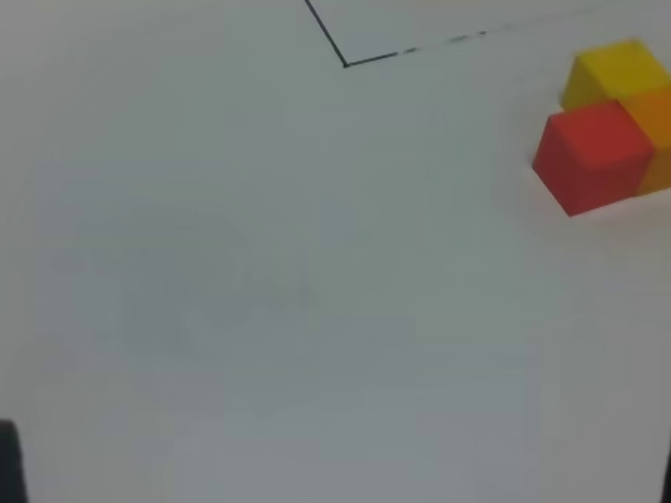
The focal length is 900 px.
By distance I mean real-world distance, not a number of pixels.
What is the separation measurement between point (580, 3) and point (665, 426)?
302 mm

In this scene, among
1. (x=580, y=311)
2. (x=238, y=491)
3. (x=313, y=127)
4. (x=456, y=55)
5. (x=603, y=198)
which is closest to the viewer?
(x=238, y=491)

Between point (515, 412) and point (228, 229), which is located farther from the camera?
point (228, 229)

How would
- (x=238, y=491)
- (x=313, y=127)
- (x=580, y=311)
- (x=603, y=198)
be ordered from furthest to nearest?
1. (x=313, y=127)
2. (x=603, y=198)
3. (x=580, y=311)
4. (x=238, y=491)

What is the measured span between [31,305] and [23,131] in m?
0.121

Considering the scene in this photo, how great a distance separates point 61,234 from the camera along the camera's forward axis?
0.469m

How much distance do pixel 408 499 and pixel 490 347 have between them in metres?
0.087

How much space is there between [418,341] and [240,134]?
0.166m

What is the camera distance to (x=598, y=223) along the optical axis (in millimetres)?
482

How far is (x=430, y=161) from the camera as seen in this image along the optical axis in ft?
1.661

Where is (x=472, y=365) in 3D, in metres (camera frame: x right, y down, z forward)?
(0.065, 0.054, 0.428)

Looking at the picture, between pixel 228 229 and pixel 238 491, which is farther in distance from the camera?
pixel 228 229

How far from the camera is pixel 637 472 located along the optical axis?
0.398 meters

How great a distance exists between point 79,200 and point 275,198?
0.105 meters

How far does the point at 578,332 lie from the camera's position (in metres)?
0.441

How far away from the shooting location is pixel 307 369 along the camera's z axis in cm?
42.4

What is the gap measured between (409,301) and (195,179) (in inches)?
5.46

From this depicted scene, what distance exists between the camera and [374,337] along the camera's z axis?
17.17 inches

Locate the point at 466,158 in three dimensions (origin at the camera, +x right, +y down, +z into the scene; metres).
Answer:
(0.074, -0.053, 0.509)

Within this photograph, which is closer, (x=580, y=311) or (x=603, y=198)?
(x=580, y=311)

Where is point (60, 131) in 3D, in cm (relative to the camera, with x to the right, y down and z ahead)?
(-15.7, -6.8, 51.3)

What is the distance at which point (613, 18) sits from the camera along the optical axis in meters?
0.585

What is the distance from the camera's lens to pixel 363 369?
0.425m
